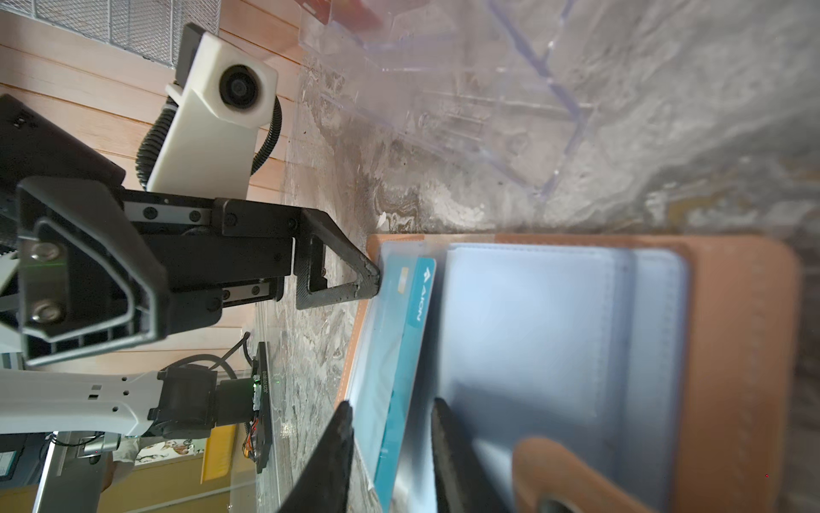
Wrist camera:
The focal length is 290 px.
Is the arm lined up on the teal VIP card at pixel (405, 347), give or take 2 centimetres? yes
How far away from the fingertips is the card holder at pixel (732, 355)? Use cm. 8.2 centimetres
Say the depth of the teal VIP card at pixel (405, 347). Use cm. 11.4 centimetres
